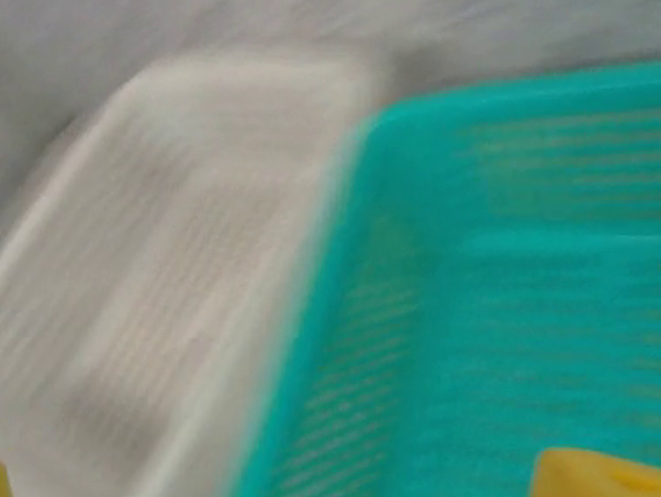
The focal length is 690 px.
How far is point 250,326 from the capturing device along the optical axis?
0.377 metres

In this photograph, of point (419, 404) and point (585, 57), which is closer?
point (419, 404)

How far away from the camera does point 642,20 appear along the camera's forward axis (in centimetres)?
43.6

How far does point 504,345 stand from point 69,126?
0.646 meters

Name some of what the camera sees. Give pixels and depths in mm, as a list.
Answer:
- white plastic lattice basket (145, 313): 566 mm

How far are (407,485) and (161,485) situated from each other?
0.137 meters

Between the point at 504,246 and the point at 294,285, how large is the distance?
0.145m

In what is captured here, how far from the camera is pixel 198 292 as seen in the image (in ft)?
1.819

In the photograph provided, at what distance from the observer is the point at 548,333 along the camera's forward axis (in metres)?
0.414

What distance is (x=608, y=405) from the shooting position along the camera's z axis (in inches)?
14.86

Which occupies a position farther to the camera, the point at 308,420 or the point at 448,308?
the point at 448,308

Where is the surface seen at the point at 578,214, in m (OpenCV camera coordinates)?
(0.148, -0.021, 0.430)

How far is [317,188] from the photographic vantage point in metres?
0.416

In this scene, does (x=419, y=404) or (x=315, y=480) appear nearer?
(x=315, y=480)

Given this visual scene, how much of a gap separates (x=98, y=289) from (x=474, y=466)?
34.1 centimetres

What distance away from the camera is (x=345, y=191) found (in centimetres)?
40.2

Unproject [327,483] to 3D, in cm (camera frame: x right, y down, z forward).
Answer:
(-0.2, 11.9, 35.5)

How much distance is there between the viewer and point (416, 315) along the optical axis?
1.404ft
